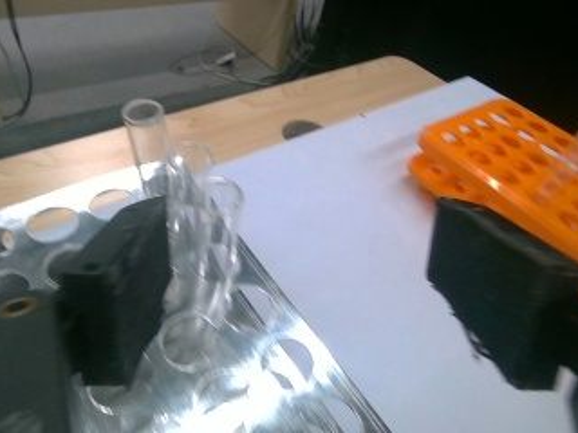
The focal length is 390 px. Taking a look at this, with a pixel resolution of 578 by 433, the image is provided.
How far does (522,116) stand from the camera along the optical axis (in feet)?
1.114

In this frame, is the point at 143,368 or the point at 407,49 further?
the point at 407,49

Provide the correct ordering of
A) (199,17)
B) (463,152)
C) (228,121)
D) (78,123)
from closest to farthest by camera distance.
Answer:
(463,152)
(228,121)
(78,123)
(199,17)

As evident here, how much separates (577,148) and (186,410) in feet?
0.797

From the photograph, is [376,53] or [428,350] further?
[376,53]

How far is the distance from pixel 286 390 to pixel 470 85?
46.1cm

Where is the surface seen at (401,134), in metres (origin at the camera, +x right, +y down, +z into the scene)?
(0.105, -0.077, 0.376)

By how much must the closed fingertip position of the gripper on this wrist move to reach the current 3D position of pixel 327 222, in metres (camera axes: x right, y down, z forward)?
(0.025, -0.002, 0.166)

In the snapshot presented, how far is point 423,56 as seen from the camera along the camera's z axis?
1216 mm

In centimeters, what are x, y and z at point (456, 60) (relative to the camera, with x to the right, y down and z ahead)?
(46.9, -44.2, 113.8)

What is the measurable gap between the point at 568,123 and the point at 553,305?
1099 millimetres

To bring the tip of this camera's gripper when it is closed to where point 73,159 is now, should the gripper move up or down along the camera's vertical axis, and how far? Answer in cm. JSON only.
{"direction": "up", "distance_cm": 5.2}

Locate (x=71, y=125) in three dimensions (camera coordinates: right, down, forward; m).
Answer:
(-0.774, -0.325, 1.327)

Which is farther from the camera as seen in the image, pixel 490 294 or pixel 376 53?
pixel 376 53

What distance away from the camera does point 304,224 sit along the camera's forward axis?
274mm

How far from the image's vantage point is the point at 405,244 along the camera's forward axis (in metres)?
0.280

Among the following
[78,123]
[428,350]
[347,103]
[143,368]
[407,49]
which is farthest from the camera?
[78,123]

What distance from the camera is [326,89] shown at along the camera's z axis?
0.447m

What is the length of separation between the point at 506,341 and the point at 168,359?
9.2 centimetres

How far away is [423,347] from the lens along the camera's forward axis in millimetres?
228

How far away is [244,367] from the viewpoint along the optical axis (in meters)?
0.124

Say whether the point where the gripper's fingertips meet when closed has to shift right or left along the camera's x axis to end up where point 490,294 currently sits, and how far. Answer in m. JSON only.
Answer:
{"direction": "right", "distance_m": 0.039}

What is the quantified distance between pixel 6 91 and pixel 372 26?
1302 millimetres

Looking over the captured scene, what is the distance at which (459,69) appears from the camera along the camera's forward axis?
1137mm

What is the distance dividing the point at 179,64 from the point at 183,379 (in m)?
1.857

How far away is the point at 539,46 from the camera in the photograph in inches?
37.92

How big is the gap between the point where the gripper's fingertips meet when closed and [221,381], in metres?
0.051
